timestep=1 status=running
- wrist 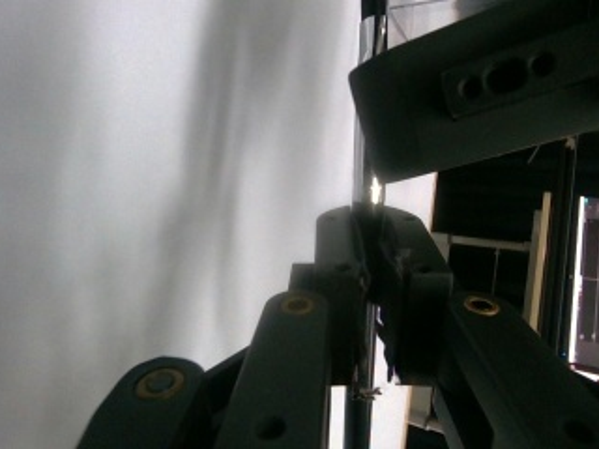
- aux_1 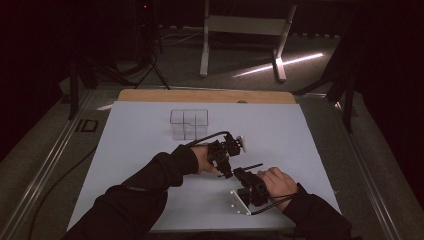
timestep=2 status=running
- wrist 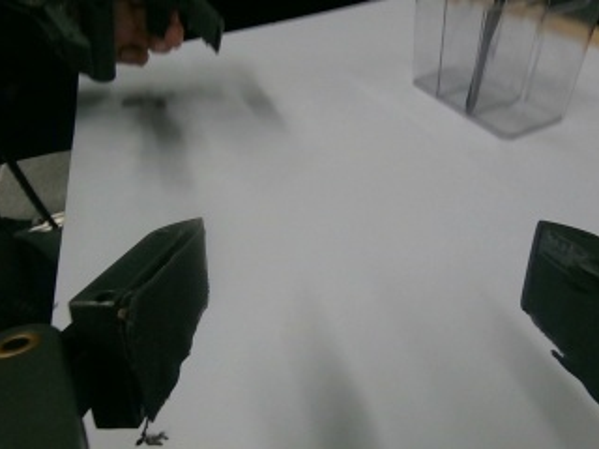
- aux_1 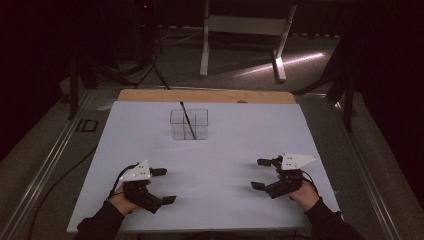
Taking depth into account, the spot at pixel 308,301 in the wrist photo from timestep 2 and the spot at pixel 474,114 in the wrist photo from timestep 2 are 0.207 m apart.
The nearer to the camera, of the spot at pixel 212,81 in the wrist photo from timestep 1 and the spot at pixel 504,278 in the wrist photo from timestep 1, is the spot at pixel 212,81 in the wrist photo from timestep 1.
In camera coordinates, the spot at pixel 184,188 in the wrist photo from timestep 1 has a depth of 0.148 m.
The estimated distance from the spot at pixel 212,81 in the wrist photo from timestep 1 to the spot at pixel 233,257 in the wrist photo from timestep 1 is 0.070 m.
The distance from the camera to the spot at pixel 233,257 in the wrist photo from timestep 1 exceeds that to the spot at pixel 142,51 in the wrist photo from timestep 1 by 0.046 m.
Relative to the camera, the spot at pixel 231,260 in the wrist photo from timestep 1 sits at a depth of 0.174 m.
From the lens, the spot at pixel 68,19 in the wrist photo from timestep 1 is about 0.109 m away.
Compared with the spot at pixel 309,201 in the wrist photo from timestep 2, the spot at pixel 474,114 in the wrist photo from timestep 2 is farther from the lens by 0.042 m.
